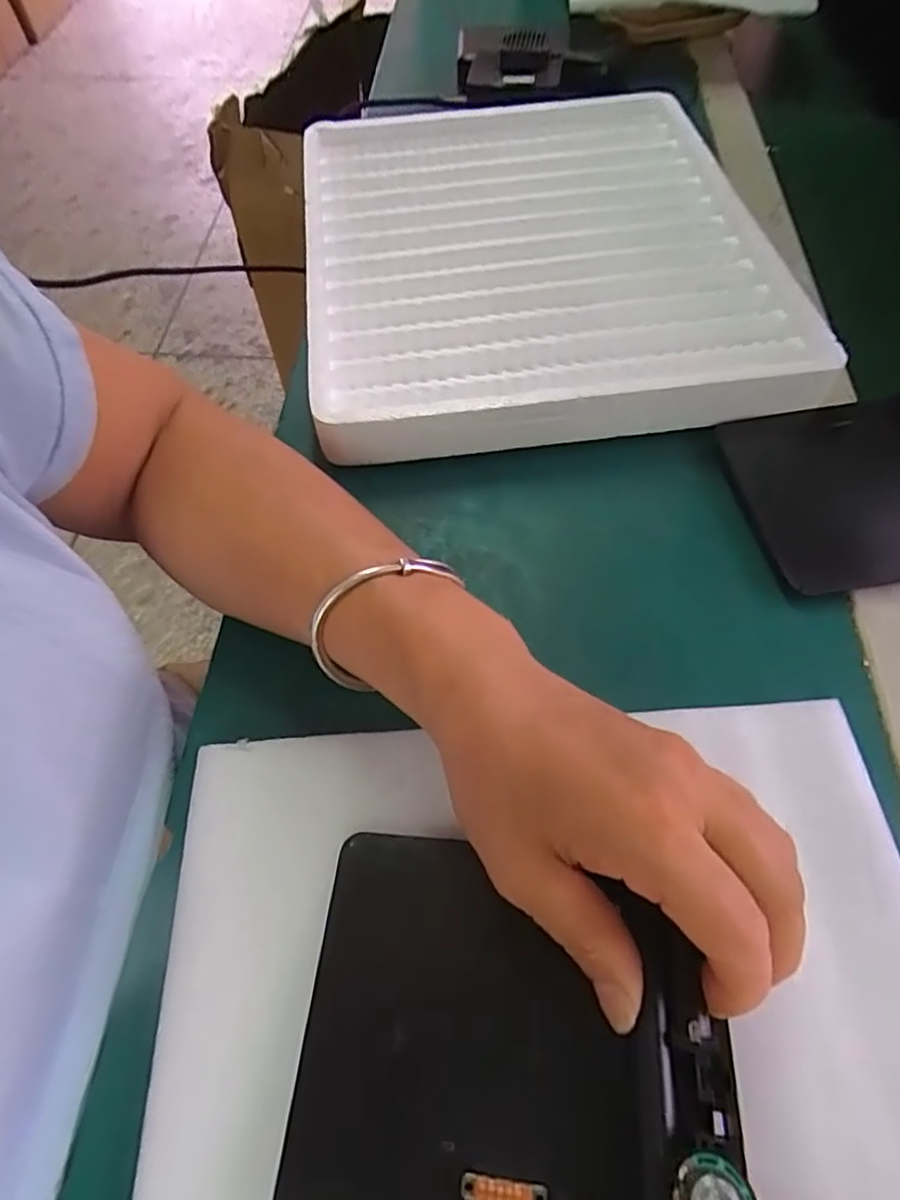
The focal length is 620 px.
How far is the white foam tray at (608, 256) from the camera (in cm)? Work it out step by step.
Edge pixels: (308, 402), (841, 345)
Real size: about 35.6 cm
Size in the image = sqrt((841 - 308)^2 + (402 - 345)^2) = 536 px
Depth = focal length * real size / size in the image = 620 * 35.6 / 536 = 41.2 cm
